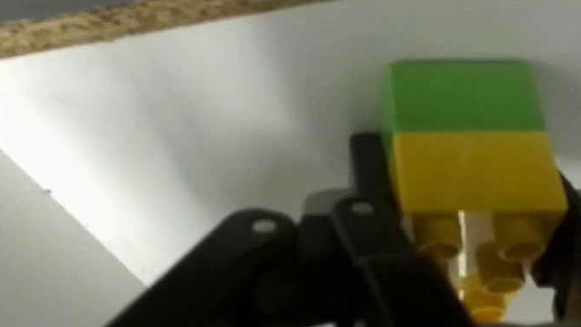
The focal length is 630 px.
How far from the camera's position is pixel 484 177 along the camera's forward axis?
131 mm

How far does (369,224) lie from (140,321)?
0.146 feet

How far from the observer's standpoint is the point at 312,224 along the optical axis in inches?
5.00

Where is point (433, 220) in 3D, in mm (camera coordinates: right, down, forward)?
(30, 12, 129)

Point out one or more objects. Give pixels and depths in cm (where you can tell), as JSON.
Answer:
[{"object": "Legos", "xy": [467, 96]}, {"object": "shelf board", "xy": [196, 96], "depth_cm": 16.5}]

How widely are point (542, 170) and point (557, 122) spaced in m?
0.04

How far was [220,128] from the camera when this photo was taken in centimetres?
17.3

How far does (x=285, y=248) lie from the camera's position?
0.12 metres

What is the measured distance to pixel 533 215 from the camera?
0.415 feet

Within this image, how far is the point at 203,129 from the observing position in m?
0.17

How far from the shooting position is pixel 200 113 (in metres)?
0.17

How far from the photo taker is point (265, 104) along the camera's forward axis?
0.543ft

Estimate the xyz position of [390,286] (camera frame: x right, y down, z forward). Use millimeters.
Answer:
(15, 18, 95)
